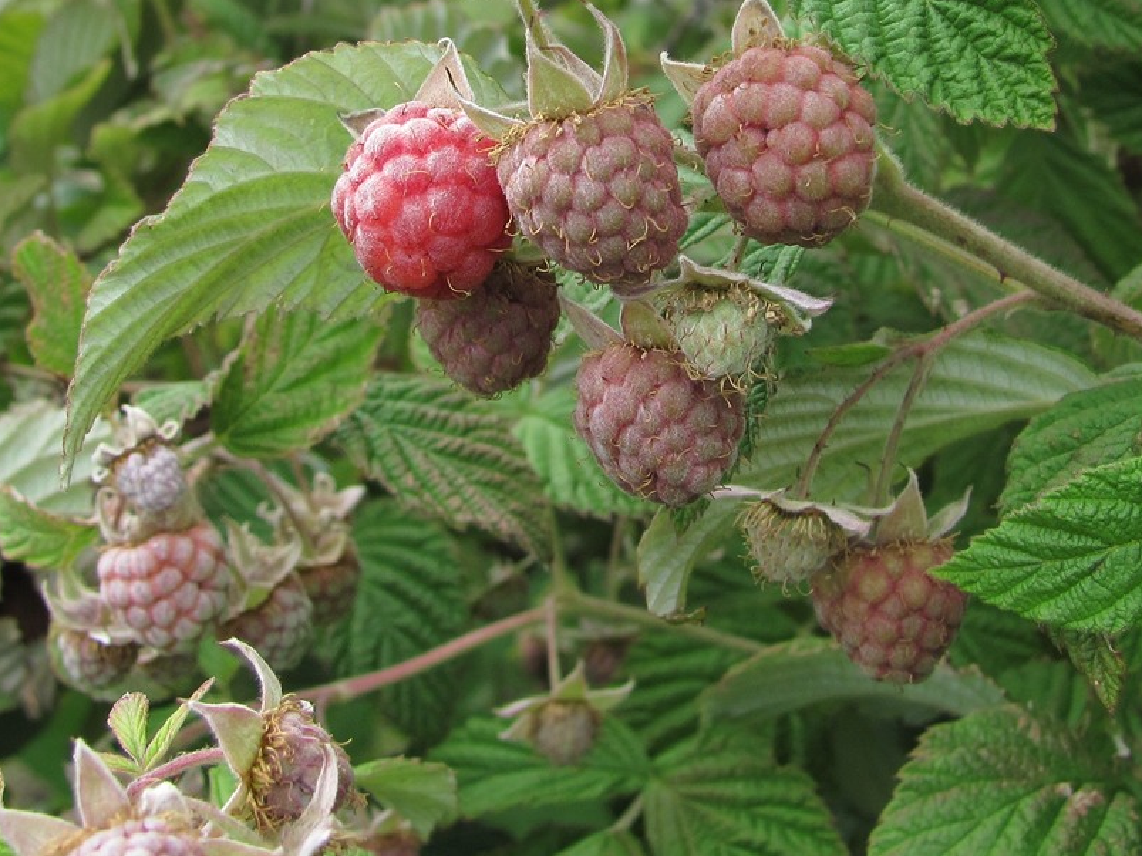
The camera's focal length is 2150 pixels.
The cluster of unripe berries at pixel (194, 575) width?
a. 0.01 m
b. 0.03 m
b

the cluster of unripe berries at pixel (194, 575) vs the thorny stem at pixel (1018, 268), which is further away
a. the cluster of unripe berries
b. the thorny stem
a

